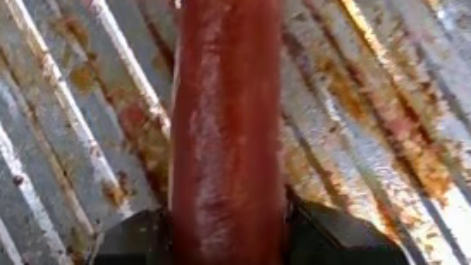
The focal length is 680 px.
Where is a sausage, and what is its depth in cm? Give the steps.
Location: (226, 160)
Endpoints: (170, 173), (280, 176)
Apparent size = sqrt((280 - 170)^2 + (176 - 173)^2) = 110 px
Physical size ≈ 1.6 cm
Depth = focal length * physical size / apparent size = 680 * 1.6 / 110 = 9.9 cm
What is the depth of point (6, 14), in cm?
12.0
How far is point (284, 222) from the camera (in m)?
0.100
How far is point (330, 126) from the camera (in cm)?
11.8
